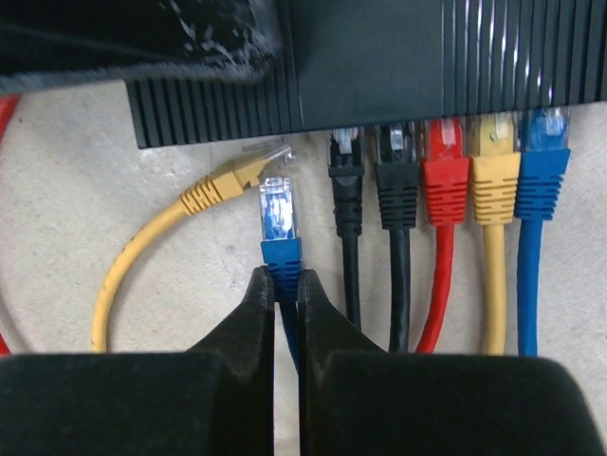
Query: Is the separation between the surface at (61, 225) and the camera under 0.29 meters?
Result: yep
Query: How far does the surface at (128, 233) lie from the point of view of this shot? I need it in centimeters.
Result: 16.1 centimeters
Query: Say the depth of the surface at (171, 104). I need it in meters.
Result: 0.119 meters
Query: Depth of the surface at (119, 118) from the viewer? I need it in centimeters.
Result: 14.8 centimeters
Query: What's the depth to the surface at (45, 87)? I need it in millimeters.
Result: 66 millimeters
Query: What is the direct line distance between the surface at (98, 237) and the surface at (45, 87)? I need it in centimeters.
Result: 10.8 centimeters
